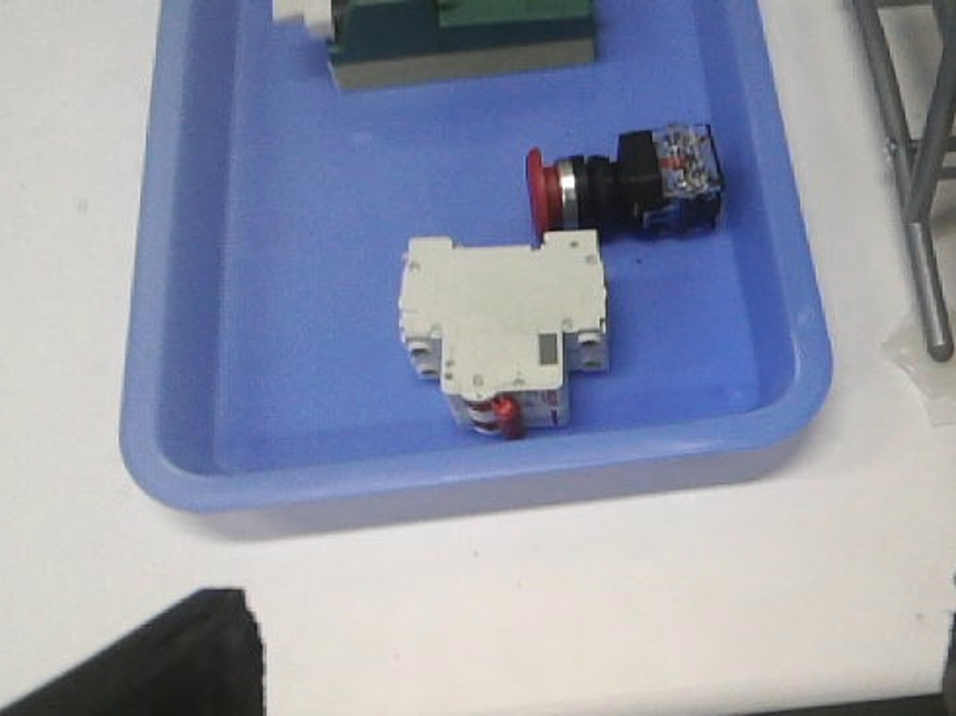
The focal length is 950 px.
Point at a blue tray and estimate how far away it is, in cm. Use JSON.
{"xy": [275, 390], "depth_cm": 38.2}
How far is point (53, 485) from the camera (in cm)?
37.6
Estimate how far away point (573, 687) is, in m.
0.336
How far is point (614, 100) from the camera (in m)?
0.436
